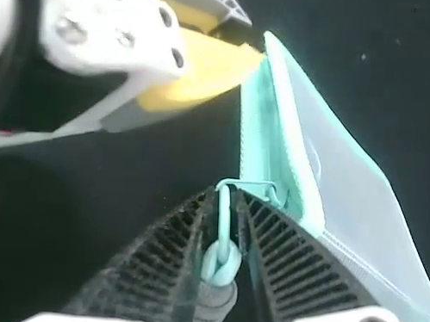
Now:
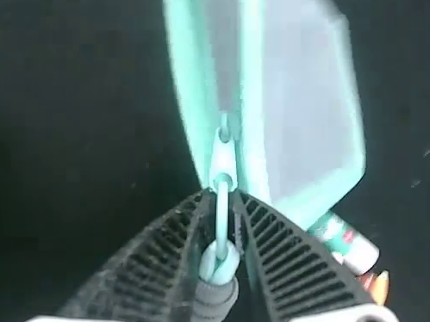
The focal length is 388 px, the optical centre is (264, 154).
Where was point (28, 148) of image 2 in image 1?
[91, 206]
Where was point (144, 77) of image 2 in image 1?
[196, 143]
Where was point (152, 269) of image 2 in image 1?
on the gripper
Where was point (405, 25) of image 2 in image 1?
out of view
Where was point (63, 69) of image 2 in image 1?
[127, 134]
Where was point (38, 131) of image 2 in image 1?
[100, 191]
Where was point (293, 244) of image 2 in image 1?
on the gripper
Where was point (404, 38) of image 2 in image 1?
out of view
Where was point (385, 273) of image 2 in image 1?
out of view
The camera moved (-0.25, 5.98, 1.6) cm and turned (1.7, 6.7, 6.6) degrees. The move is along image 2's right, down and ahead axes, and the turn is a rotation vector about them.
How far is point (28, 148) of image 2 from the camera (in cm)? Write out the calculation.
Match in image 1: (91, 206)
Lens distortion: small
With the camera's turn undone = (91, 206) rotated by (-1.7, -6.7, -6.6) degrees = (41, 245)
Shift in y = 245 - 148 = 97 px
Pixels from centre = 245 - 154 = 91 px
Depth = (focal length * move down - pixels from centre * move ahead) / shift = (388 * 5.98 - 91 * 1.6) / 97 = (2320.24 - 145.6) / 97 = 2174.64 / 97 = 22.4 cm
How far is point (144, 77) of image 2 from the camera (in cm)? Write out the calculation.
Match in image 1: (196, 143)
Lens distortion: small
With the camera's turn undone = (196, 143) rotated by (-1.7, -6.7, -6.6) degrees = (148, 165)
Shift in y = 165 - 77 = 88 px
Pixels from centre = 165 - 154 = 11 px
Depth = (focal length * move down - pixels from centre * move ahead) / shift = (388 * 5.98 - 11 * 1.6) / 88 = (2320.24 - 17.6) / 88 = 2302.64 / 88 = 26.2 cm
